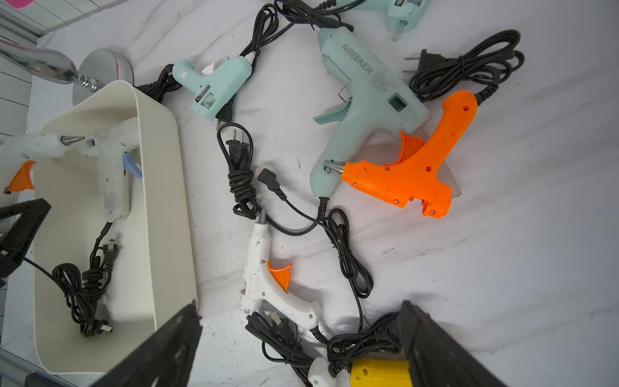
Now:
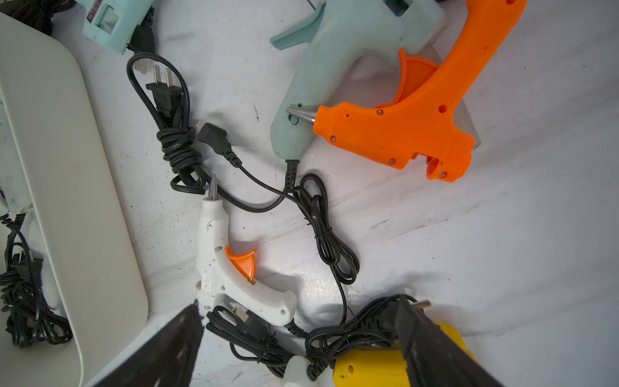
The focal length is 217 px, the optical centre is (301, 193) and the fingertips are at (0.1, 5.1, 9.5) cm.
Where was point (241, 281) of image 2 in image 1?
[278, 289]
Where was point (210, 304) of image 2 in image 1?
[250, 308]
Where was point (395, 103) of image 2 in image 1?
[397, 163]
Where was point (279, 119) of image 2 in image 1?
[317, 169]
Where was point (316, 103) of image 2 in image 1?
[343, 160]
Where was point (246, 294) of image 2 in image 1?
[281, 300]
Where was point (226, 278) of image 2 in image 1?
[267, 286]
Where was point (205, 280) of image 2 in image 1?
[249, 286]
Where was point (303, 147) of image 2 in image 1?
[333, 189]
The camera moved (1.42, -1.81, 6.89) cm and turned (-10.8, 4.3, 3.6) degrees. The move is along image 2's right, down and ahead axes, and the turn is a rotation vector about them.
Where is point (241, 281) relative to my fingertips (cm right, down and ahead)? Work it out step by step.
In image 1: (278, 289)
Lens distortion: small, but non-square pixels can throw off triangulation
Estimated depth ≈ 20.7 cm
Right of the camera ≈ -5.7 cm
Down from the camera ≈ 7.9 cm
From the fingertips = (right, down, depth) − fingertips = (-5.7, 7.9, 20.7) − (0.1, 5.1, 9.5) = (-5.8, 2.8, 11.2) cm
Between the fingers? no
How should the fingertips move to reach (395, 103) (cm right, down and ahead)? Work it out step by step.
In image 1: (397, 163)
Lens distortion: small
With the camera's turn undone = (397, 163) rotated by (10.8, -4.3, -3.6) degrees = (379, 116)
Disparity in x = 379 − 395 = -16 px
Pixels from centre = 379 − 301 = 78 px
Depth = (focal length × move right − pixels from centre × move ahead) ÷ disparity = (217 × 1.42 − 78 × 6.89) ÷ (-16) = (308.14 − 537.42) ÷ (-16) = -229.28 ÷ (-16) = 14.3 cm
Right of the camera ≈ 6.2 cm
Down from the camera ≈ -5.5 cm
From the fingertips = (right, down, depth) − fingertips = (6.2, -5.5, 14.3) − (0.1, 5.1, 9.5) = (6.1, -10.6, 4.8) cm
Between the fingers? no
